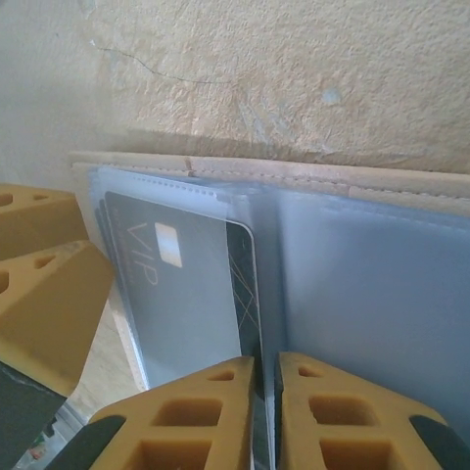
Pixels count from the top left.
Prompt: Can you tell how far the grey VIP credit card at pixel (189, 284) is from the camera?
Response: 10.8 cm

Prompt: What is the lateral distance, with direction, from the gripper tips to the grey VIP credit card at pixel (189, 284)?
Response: left 2.2 cm

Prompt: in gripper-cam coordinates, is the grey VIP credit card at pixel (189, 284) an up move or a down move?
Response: up

